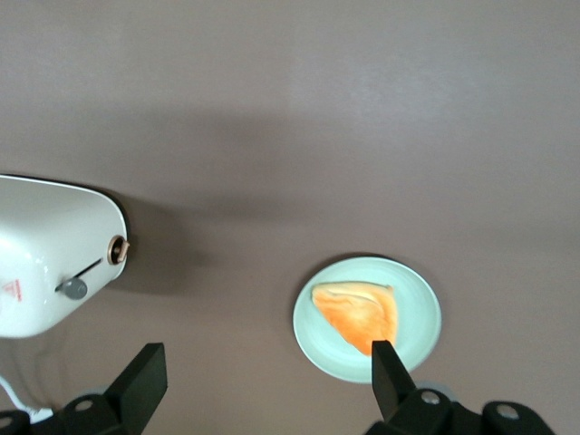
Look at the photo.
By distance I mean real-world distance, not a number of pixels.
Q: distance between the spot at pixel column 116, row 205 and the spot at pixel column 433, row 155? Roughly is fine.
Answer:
Approximately 0.41 m.
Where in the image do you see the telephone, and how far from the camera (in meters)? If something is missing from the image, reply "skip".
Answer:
skip
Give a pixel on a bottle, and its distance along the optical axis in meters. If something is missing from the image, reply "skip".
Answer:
skip
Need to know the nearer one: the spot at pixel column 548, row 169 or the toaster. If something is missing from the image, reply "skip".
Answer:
Should be the toaster.
